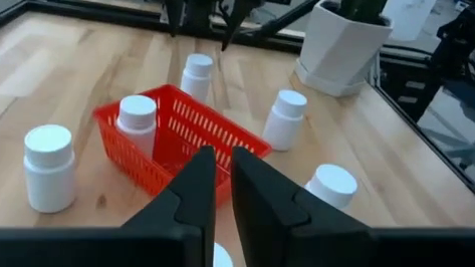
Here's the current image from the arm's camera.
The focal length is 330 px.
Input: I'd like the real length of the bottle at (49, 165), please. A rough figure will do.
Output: The real-world length of the bottle at (49, 165) comes to approximately 0.08m.
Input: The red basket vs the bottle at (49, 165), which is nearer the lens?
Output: Of the red basket and the bottle at (49, 165), the camera is closer to the bottle.
